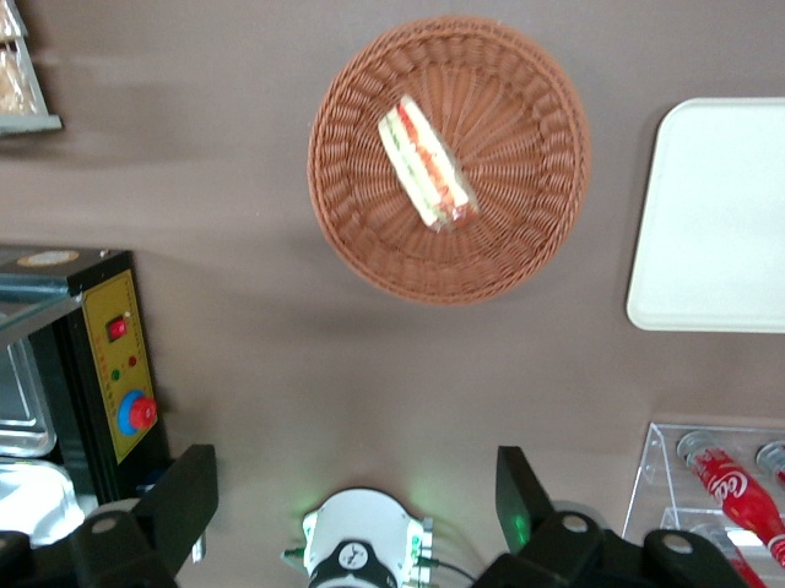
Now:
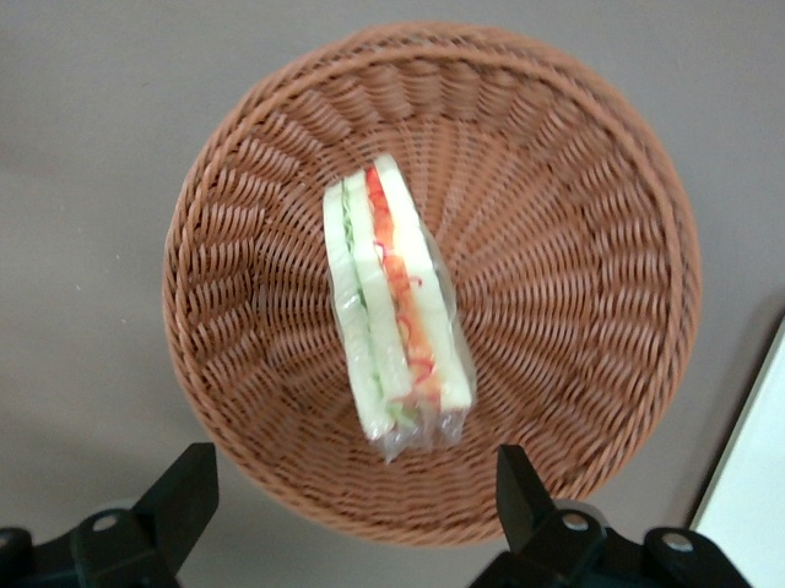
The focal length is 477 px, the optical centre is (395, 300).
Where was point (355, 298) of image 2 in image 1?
[406, 171]
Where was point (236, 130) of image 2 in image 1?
[329, 103]
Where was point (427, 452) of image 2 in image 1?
[466, 258]
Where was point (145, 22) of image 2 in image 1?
[259, 55]
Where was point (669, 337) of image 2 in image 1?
[576, 156]
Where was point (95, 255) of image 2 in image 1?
[261, 192]
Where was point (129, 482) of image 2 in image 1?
[307, 316]
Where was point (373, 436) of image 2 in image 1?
[429, 224]
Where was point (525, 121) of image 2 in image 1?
[475, 55]
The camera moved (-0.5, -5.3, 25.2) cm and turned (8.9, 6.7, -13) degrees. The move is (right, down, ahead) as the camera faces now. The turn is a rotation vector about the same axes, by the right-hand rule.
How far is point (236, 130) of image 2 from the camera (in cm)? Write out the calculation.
In image 1: (329, 103)
Lens distortion: small
Without the rotation = (329, 103) rotated by (-8.9, -6.7, 13) degrees = (313, 167)
Disparity in x = 313 - 236 = 77 px
Pixels from centre = 313 - 395 = -82 px
Depth = (focal length * move right - pixels from centre * move ahead) / disparity = (477 * (-0.5) - (-82) * 25.2) / 77 = (-238.5 - (-2066.4)) / 77 = 1827.9 / 77 = 23.7 cm
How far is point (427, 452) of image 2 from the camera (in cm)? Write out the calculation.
In image 1: (466, 258)
Lens distortion: small
Without the rotation = (466, 258) rotated by (-8.9, -6.7, 13) degrees = (409, 342)
Disparity in y = 342 - 452 = -110 px
Pixels from centre = 342 - 300 = 42 px
Depth = (focal length * move down - pixels from centre * move ahead) / disparity = (477 * (-5.3) - 42 * 25.2) / (-110) = (-2528.1 - 1058.4) / (-110) = -3586.5 / (-110) = 32.6 cm
